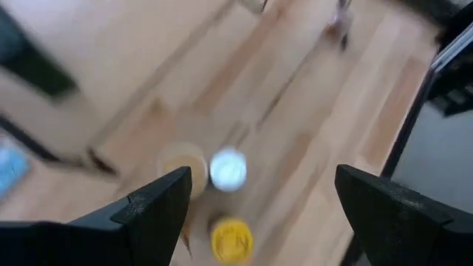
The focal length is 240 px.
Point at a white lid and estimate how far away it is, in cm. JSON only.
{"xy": [227, 169], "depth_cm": 28.2}
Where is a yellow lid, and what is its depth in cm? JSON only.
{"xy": [230, 240], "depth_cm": 26.6}
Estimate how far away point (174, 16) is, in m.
0.432
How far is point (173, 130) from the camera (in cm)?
38.9
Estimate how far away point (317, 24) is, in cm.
48.0
